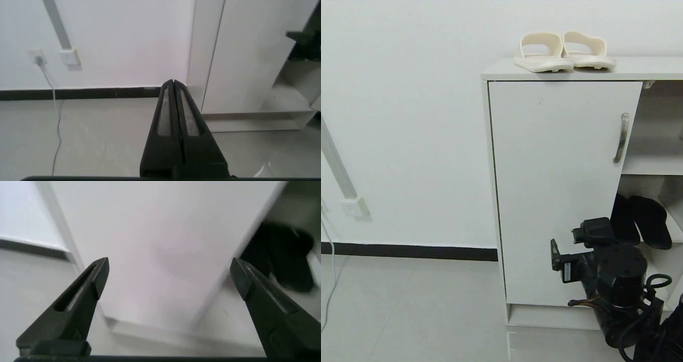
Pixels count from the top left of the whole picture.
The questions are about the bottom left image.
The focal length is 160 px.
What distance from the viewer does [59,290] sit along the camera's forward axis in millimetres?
614

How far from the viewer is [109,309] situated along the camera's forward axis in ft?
1.598
